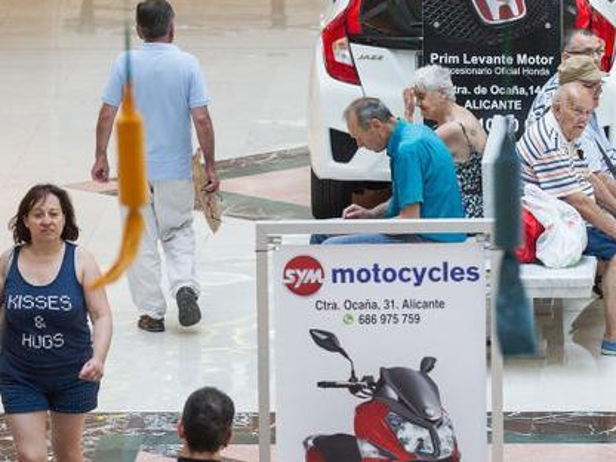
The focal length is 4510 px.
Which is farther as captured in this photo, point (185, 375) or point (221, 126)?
point (221, 126)

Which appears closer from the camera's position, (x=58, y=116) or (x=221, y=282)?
(x=221, y=282)

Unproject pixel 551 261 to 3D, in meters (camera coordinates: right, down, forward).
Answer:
(1.16, 0.14, 21.48)

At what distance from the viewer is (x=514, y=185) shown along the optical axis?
5.35 m

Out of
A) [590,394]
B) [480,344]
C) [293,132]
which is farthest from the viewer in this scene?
[293,132]

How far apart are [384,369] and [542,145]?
300 inches

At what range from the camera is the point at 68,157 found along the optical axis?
2980 centimetres

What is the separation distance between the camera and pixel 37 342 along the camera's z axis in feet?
54.1

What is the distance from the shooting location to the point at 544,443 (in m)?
19.7

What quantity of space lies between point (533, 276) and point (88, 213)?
6.23 metres

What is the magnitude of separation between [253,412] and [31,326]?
4.39 m

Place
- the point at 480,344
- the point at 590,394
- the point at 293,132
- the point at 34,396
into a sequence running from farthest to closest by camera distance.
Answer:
1. the point at 293,132
2. the point at 590,394
3. the point at 34,396
4. the point at 480,344

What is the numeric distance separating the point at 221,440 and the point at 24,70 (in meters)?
23.0

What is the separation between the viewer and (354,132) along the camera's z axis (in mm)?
18644

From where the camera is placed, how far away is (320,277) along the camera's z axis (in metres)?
13.9

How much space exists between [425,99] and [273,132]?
10.5 metres

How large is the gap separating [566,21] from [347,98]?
128 cm

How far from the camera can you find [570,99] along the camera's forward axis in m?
20.8

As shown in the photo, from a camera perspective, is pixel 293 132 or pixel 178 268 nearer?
pixel 178 268

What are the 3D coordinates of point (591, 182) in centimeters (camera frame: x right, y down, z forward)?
(138, -23, 2187)

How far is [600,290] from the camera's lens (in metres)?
23.6

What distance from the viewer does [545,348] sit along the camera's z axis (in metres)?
22.5

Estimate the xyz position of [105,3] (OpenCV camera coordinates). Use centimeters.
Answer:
(-184, -207, 4110)
